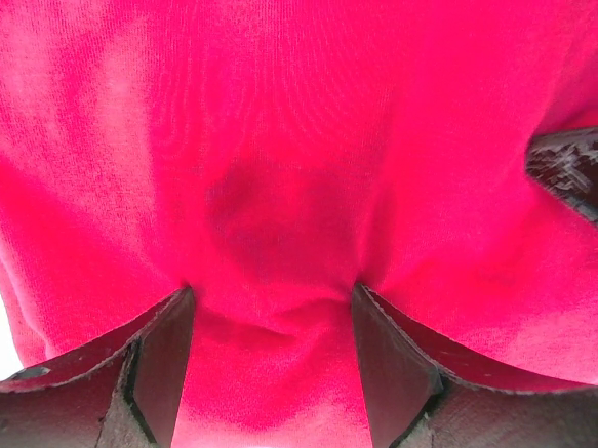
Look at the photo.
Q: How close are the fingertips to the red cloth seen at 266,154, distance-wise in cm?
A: roughly 5.6 cm
